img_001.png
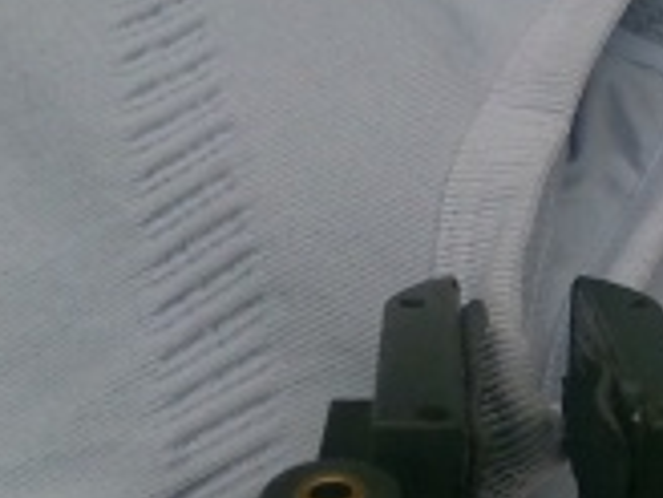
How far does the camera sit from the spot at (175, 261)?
12 cm
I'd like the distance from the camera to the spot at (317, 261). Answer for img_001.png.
12 cm
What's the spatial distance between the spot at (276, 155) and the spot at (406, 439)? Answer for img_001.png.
7 cm
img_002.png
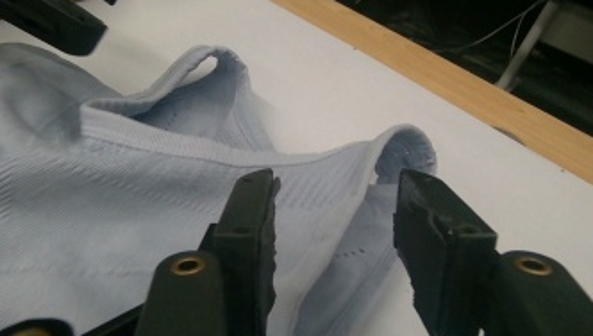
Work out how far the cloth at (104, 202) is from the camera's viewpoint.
19 cm
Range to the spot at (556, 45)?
139 cm
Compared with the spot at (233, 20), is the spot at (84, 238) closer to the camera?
yes
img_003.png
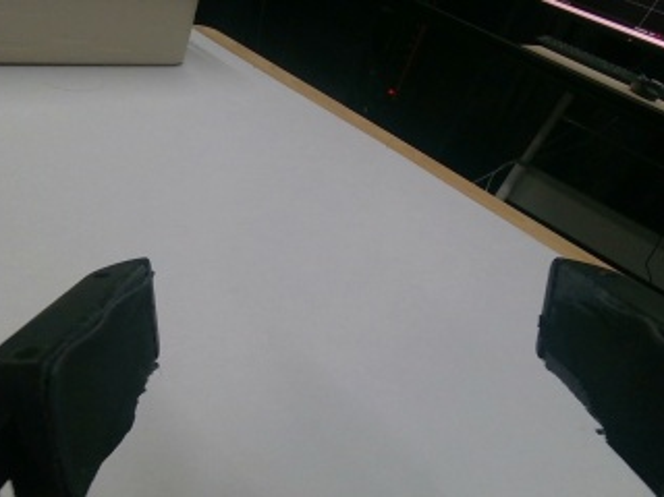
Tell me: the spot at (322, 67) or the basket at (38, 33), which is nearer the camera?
the basket at (38, 33)
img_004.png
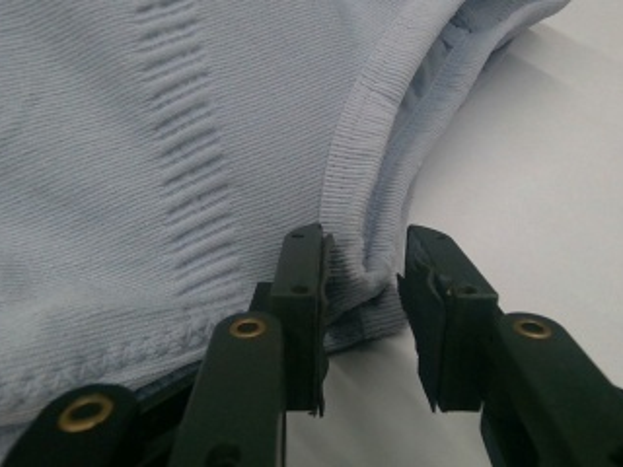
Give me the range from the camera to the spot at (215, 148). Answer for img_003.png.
35 cm
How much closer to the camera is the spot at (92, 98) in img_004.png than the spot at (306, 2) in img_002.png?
36 cm
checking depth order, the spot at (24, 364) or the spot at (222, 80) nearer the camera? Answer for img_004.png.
the spot at (24, 364)
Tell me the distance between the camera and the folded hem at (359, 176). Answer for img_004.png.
10 cm
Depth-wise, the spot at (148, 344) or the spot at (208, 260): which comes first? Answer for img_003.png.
the spot at (148, 344)
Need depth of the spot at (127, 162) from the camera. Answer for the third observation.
29 cm
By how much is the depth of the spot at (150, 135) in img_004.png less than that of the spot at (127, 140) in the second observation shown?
9 cm
